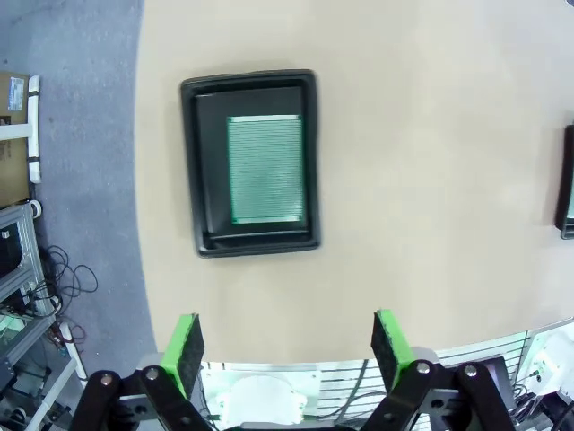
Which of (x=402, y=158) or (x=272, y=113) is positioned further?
(x=402, y=158)

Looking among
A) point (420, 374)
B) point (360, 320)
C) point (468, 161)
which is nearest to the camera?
point (420, 374)

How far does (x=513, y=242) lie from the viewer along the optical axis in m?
0.398

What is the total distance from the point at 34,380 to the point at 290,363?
2124 mm

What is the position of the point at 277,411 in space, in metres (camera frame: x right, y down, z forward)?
(-0.018, 0.360, 0.532)

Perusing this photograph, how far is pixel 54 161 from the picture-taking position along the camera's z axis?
1.153 m

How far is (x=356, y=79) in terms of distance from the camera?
330 mm

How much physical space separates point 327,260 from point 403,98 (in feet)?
0.699

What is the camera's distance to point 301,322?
410mm

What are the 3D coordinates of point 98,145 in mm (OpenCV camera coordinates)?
(-782, -304, 1154)

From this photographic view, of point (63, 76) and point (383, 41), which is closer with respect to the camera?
point (383, 41)

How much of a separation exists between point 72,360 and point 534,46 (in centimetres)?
218.8

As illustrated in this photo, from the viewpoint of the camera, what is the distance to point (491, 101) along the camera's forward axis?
0.341 meters

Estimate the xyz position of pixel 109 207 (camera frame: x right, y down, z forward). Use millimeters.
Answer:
(-754, -49, 1231)

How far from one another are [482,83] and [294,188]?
28.1 cm

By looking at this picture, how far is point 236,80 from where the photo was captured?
299mm

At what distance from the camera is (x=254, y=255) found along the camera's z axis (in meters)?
0.380

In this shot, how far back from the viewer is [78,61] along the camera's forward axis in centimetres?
103.8

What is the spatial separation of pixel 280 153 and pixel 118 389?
29.4cm

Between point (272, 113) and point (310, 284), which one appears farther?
point (310, 284)

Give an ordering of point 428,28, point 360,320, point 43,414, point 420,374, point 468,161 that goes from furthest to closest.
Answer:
point 43,414
point 360,320
point 468,161
point 428,28
point 420,374

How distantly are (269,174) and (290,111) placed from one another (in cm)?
7.3

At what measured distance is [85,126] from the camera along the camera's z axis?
112.4cm
